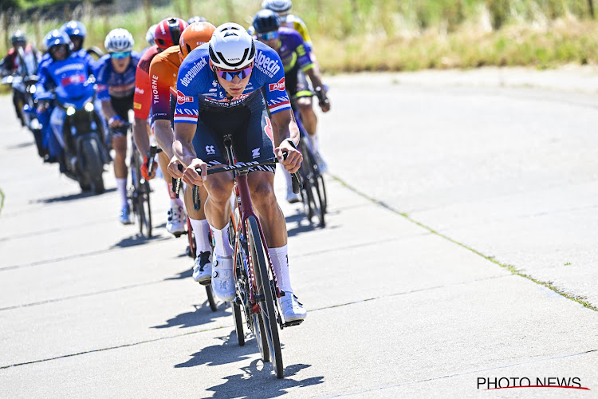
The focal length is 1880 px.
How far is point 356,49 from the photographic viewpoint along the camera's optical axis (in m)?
58.1

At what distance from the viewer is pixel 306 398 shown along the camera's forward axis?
9766 millimetres

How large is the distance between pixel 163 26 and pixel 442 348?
17.2ft

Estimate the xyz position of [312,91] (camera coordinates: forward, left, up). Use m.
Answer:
(20.03, -0.14, 1.15)

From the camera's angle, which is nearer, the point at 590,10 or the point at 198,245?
the point at 198,245

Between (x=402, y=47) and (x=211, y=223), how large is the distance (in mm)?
42590

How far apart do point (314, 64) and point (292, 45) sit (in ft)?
1.72

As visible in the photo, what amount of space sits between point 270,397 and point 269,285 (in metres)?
0.81

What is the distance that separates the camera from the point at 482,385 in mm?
9328

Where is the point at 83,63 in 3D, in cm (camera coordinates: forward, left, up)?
(2630, 302, 190)

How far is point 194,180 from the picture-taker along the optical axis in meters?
10.3

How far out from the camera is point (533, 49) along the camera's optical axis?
41.1 metres

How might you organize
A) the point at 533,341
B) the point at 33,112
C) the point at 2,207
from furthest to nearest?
the point at 33,112, the point at 2,207, the point at 533,341

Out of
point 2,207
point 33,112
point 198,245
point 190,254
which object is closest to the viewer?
point 198,245

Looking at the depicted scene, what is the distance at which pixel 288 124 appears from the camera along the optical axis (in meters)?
11.1

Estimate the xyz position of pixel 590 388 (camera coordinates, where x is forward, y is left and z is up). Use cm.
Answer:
(880, -137, -88)

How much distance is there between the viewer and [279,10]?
20859 mm

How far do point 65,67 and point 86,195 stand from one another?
9.70 ft

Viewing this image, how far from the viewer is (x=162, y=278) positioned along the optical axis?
665 inches

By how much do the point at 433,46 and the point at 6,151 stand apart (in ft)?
40.1

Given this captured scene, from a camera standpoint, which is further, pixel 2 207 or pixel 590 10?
pixel 590 10

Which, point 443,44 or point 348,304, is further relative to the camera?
point 443,44

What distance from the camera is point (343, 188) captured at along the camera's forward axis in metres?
23.1
